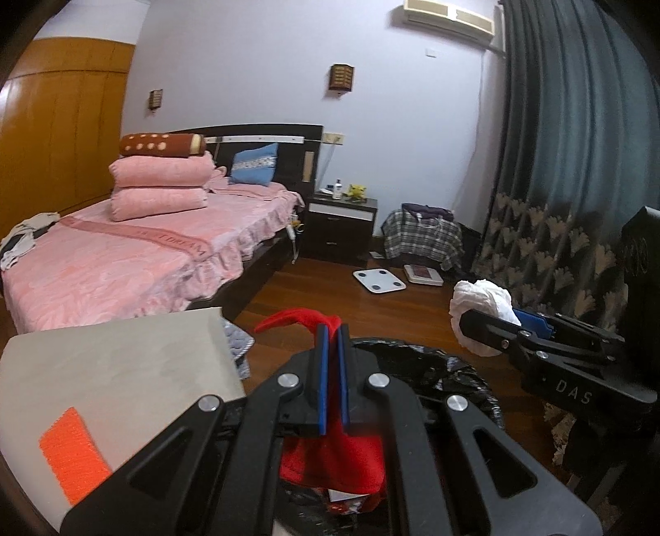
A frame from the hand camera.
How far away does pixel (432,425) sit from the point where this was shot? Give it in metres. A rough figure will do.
0.06 metres
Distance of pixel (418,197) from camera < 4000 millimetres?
yes
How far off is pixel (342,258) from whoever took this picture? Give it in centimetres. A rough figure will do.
189 centimetres
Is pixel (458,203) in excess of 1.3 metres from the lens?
yes
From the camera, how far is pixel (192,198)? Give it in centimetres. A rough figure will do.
121 centimetres
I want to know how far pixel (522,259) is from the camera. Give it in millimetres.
1223 millimetres
